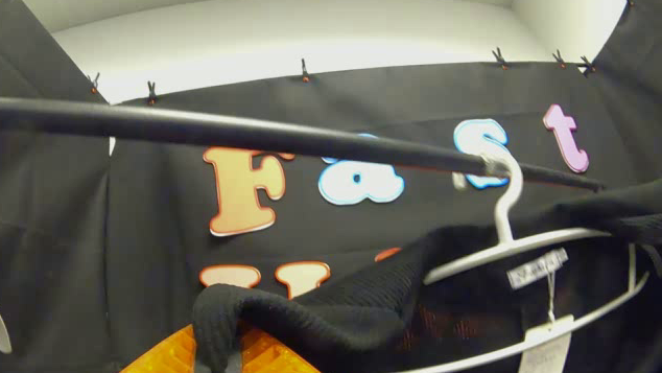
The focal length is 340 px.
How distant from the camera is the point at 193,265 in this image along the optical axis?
784mm

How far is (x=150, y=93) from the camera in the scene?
986 mm

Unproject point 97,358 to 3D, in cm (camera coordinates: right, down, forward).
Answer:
(-51.6, 51.0, 57.1)

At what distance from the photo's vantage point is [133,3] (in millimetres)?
1571

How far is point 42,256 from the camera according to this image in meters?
0.514

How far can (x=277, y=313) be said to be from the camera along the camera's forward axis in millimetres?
136

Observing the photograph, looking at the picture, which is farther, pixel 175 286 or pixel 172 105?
pixel 172 105

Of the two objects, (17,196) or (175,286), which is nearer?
(17,196)

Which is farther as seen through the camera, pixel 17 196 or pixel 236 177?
pixel 236 177

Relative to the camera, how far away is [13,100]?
96 millimetres

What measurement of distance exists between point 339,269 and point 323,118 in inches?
18.91

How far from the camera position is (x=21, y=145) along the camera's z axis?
0.493 meters

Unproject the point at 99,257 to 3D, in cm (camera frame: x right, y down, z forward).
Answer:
(-58.8, 23.0, 70.6)

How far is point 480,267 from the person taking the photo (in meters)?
0.218

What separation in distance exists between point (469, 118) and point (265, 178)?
65.8 cm

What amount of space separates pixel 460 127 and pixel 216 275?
817 millimetres

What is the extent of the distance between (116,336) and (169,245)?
0.322m

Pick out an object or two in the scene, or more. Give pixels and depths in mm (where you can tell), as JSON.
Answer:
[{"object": "black jacket", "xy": [355, 313], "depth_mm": 172}, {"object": "rail", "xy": [198, 125], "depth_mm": 140}, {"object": "white hanger", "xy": [502, 223]}]
